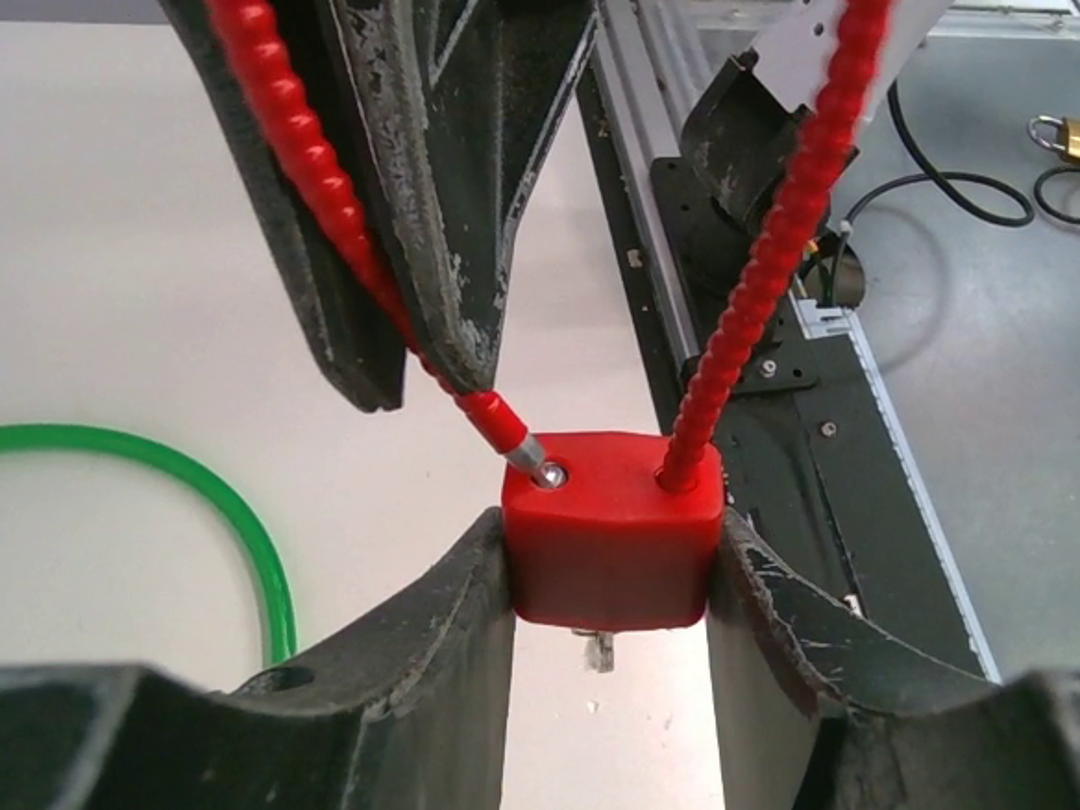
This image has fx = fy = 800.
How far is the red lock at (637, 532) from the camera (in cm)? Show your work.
Actual size ≈ 3.2 cm
Edges: (505, 532), (720, 532)
Size in the image = 720 - 505 = 215 px
Distance from the camera = focal length · actual size / size in the image = 800 · 3.2 / 215 = 11.9 cm
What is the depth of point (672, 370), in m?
0.509
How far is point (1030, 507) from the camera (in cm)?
50.1
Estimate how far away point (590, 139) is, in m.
0.588
